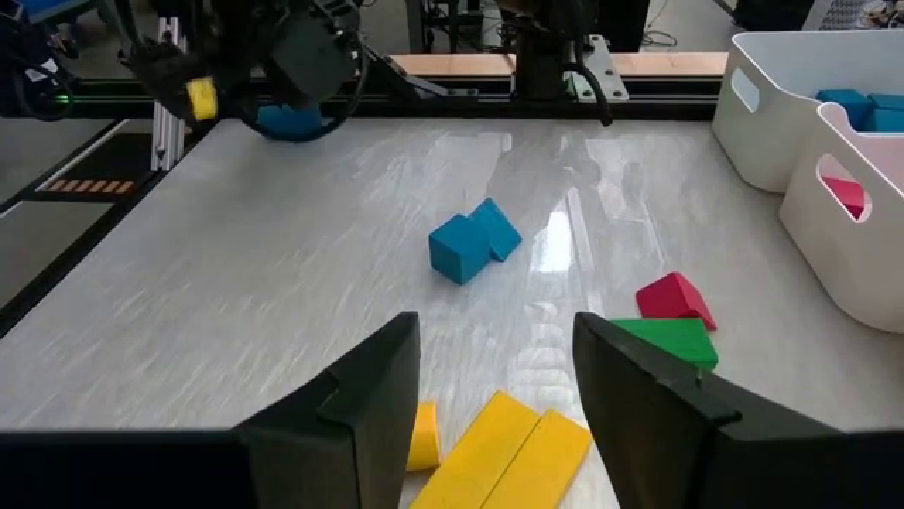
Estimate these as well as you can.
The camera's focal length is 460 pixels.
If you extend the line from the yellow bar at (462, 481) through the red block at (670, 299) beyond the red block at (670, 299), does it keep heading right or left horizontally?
Right

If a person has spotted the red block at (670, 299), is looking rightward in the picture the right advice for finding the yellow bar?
No

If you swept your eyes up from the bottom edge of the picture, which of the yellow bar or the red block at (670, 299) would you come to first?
The yellow bar

